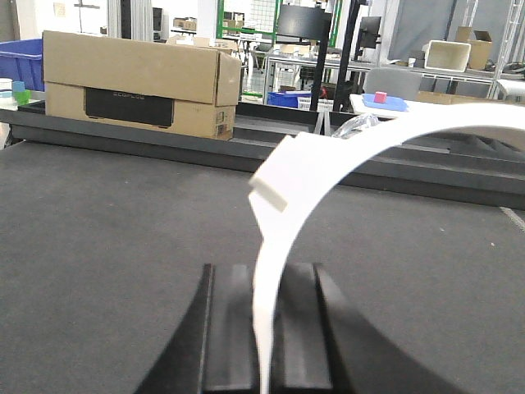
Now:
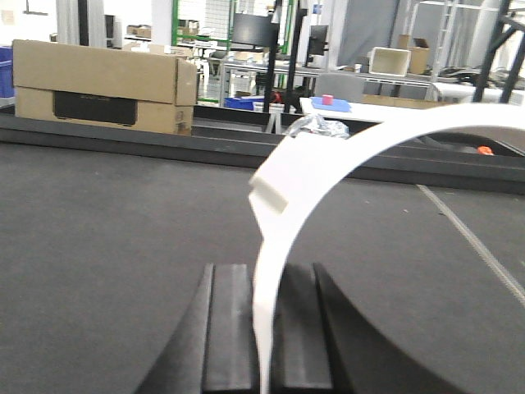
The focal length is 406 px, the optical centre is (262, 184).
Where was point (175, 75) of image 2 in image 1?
[217, 71]
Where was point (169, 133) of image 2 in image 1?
[208, 137]
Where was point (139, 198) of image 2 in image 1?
[171, 215]
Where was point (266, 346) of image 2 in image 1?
moved
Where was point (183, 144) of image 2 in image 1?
[223, 150]
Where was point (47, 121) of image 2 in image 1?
[78, 121]
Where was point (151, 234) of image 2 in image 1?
[180, 266]
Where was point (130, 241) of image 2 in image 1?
[155, 276]
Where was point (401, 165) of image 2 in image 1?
[480, 181]
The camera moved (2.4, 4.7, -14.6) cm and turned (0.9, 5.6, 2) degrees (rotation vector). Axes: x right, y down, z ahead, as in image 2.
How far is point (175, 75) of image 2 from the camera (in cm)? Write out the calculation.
Same point in image 1: (217, 71)
Lens distortion: small
Corrected for the turn = (217, 71) rotated by (-0.9, -5.6, -2) degrees = (173, 78)
Parallax in y = 78 - 75 = 3 px, too small to triangulate
Depth ≈ 113.7 cm
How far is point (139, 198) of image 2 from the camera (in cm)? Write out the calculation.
Same point in image 1: (171, 215)
Lens distortion: small
Corrected for the turn = (171, 215) rotated by (-0.9, -5.6, -2) degrees = (129, 226)
Parallax in y = 226 - 198 = 28 px
Pixels from centre = 226 - 184 = 42 px
Depth = (focal length × move down - pixels from centre × move ahead) / parallax = (406 × 4.7 - 42 × (-14.6)) / 28 = (1908.2 - (-613.2)) / 28 = 2521.4 / 28 = 90.0 cm
